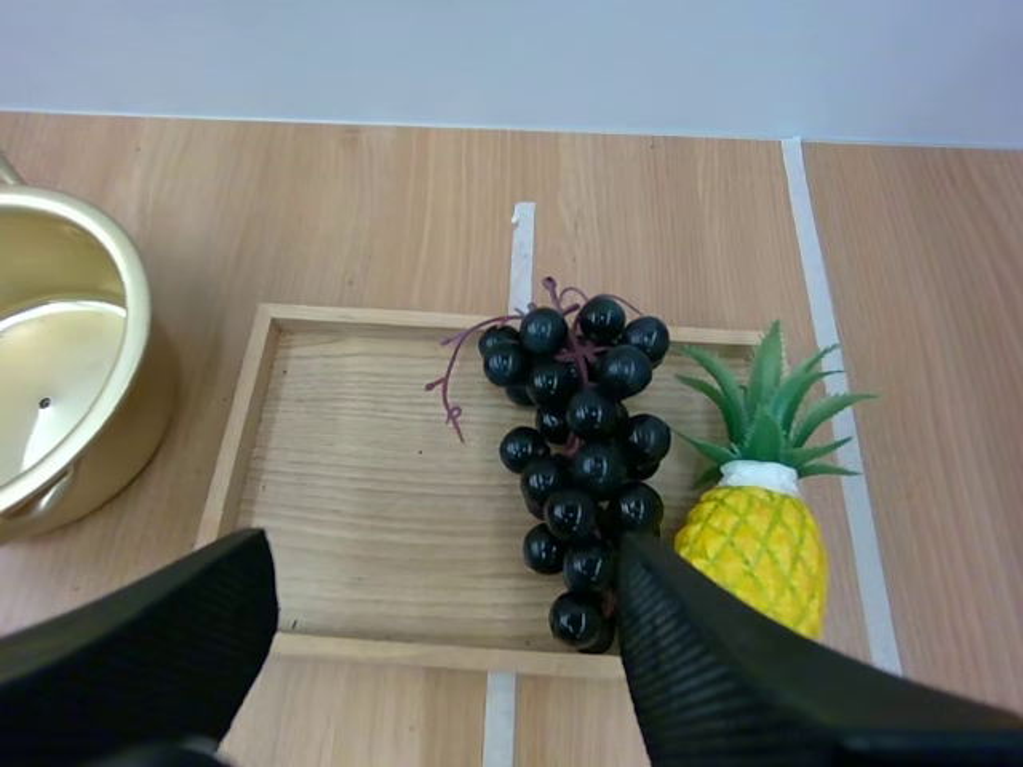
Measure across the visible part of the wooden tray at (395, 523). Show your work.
True span ≈ 15.9 cm
Edge pixels: (405, 663), (430, 313)
Apparent span = √((430 − 405)² + (663 − 313)²) = 351 px
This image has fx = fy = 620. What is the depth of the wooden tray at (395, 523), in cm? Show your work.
Depth = focal length × true span / apparent span = 620 × 15.9 / 351 = 28.1 cm
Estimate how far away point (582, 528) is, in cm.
23.1
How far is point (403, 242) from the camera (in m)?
0.354
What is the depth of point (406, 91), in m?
0.368
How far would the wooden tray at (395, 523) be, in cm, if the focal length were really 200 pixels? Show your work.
Depth = focal length × true span / apparent span = 200 × 15.9 / 351 = 9.1 cm
